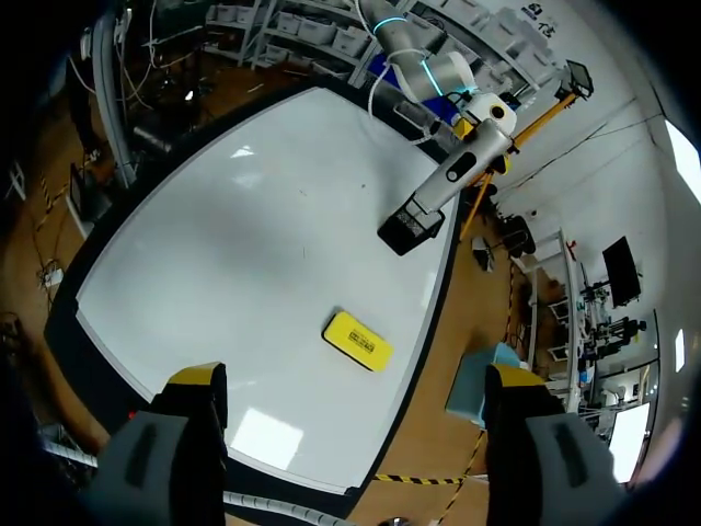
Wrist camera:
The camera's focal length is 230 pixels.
### Which is farther out, point (x=356, y=242) or point (x=265, y=284)?
point (x=356, y=242)

### Is the probe near (x=464, y=163) more in the foreground than point (x=543, y=186)?
yep

### How much further away from here is point (x=478, y=232) than the eraser near (x=357, y=341)?
1728 millimetres

### Tell me the distance from the viewpoint to point (x=279, y=414).
272 millimetres

### From the camera's viewpoint, is point (x=379, y=201) closer in than point (x=537, y=338)?
yep

### So how far is the probe near (x=464, y=163) from the eraser near (x=357, y=341)?
300 millimetres

